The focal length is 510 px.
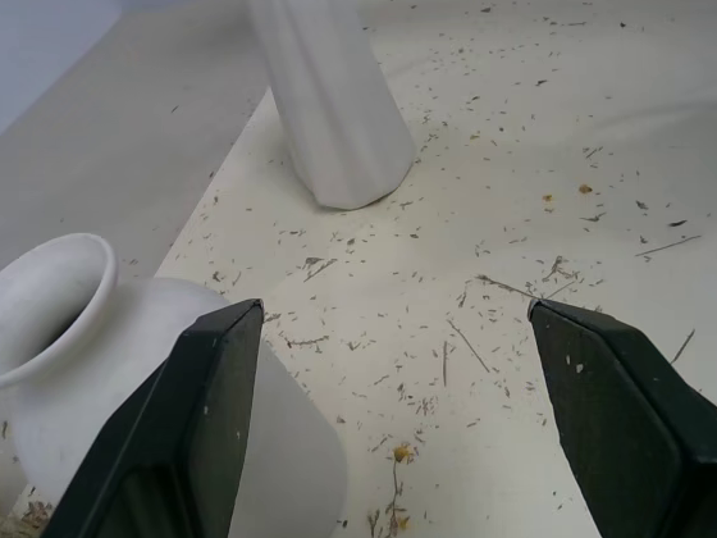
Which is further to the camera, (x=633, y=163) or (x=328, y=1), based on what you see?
(x=633, y=163)

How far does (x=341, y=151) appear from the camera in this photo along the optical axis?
0.291 m

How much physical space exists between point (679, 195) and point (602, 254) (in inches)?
2.10

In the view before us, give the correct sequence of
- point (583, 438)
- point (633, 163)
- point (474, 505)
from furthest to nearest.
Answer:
point (633, 163)
point (474, 505)
point (583, 438)

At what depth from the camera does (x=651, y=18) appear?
14.41 inches

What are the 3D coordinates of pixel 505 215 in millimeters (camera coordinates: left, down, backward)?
(-81, -29, -281)

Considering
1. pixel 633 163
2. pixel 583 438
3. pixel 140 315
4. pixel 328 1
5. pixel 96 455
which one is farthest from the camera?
pixel 633 163

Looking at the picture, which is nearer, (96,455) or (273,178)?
(96,455)

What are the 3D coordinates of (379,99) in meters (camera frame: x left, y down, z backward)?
(-0.012, -0.096, -0.288)

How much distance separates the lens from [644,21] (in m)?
0.366

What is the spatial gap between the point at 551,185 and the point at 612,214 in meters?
0.039

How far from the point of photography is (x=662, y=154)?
0.277m

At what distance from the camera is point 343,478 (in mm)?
202

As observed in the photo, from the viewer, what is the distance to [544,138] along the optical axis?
31.4 centimetres

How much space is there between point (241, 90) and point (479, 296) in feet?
1.162

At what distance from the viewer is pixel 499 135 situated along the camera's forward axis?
33.0cm

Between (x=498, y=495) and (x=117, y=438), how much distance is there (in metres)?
0.161

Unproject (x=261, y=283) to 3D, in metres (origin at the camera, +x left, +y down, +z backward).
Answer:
(0.058, 0.009, -0.304)

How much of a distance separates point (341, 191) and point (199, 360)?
0.797 feet

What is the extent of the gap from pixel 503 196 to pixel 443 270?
0.062 m

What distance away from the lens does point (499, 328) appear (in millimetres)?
235

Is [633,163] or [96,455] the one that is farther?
[633,163]

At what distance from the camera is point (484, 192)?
29.8 centimetres
